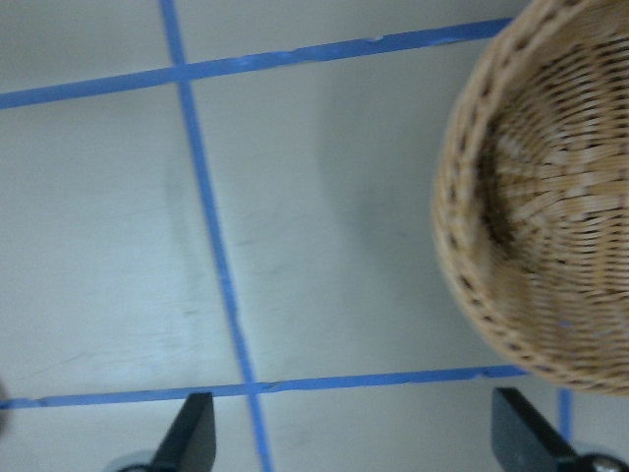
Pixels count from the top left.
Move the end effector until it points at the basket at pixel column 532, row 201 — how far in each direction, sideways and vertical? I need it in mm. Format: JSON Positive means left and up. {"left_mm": -125, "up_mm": 65}
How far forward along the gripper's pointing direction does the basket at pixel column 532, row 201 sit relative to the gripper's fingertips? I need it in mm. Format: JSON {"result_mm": 139}
